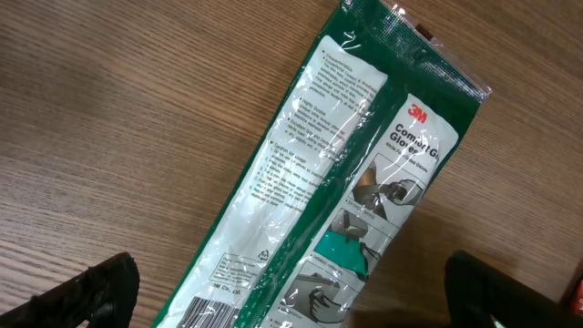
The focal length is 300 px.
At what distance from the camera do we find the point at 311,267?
0.217 metres

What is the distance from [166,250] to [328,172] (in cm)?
12.6

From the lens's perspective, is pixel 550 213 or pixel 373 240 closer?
pixel 373 240

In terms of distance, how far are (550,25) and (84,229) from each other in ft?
1.244

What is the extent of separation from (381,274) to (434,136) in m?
0.120

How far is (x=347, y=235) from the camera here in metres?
0.217

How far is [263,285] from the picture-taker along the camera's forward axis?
213mm

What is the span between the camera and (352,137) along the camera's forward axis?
0.202m

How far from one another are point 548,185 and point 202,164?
0.297 m

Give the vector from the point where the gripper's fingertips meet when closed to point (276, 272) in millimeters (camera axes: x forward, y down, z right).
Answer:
(119, 45, -11)

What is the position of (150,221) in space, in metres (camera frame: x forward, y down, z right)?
(0.201, 0.039, -0.097)

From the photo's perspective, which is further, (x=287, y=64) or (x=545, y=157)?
(x=545, y=157)

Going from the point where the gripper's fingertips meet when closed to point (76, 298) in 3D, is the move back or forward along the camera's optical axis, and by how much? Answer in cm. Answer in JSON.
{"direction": "back", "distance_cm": 2.8}

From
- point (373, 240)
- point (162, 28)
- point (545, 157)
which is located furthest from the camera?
point (545, 157)

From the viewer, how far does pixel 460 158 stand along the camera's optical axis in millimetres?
239

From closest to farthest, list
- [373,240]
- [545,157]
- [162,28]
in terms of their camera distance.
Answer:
[162,28], [373,240], [545,157]

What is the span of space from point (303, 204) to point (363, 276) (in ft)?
0.242

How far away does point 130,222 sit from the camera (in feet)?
0.652

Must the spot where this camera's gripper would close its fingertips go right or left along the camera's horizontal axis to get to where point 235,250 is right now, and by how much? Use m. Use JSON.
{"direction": "left", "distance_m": 0.038}

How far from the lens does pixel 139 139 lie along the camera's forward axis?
19.1 cm

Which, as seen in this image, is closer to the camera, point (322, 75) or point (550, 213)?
point (322, 75)

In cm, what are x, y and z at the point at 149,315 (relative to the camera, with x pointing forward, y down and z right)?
(21.3, 11.0, -10.4)

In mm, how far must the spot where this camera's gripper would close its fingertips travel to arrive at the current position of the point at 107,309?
51

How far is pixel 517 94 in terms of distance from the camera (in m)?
0.239

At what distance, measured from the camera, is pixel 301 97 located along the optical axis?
19.1 cm

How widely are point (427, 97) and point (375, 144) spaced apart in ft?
0.167

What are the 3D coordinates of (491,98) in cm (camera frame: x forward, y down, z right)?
(23.5, -5.3, 16.0)
